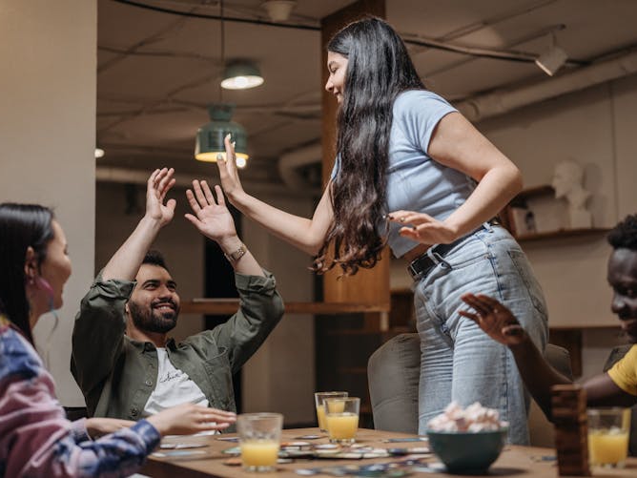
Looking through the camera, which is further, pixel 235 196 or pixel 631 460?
pixel 235 196

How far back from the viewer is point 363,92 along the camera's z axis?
221 cm

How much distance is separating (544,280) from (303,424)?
408cm

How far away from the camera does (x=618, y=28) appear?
5896 millimetres

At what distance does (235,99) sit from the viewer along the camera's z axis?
24.7 ft

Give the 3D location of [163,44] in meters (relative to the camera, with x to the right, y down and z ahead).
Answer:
(-1.03, -1.30, 6.10)

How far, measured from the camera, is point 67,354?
3220 mm

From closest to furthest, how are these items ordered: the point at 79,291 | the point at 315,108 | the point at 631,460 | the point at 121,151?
the point at 631,460, the point at 79,291, the point at 315,108, the point at 121,151

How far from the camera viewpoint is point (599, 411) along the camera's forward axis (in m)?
1.41

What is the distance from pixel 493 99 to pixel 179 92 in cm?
249

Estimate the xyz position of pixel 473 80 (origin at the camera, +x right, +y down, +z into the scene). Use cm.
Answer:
(120, -122, 707)

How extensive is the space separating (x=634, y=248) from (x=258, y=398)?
362 inches

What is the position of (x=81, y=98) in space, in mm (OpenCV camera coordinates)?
(-863, -511, 3331)

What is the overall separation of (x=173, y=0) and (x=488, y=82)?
2.88m

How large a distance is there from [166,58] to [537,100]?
9.03 feet

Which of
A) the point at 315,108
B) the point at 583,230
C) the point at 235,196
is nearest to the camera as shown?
the point at 235,196

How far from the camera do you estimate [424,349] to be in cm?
212

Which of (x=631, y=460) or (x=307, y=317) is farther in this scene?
(x=307, y=317)

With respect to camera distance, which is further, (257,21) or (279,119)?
(279,119)

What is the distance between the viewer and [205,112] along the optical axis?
7.86 meters

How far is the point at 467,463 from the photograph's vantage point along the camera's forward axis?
1380 mm

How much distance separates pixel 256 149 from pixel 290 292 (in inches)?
80.5

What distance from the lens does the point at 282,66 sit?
6.64 metres
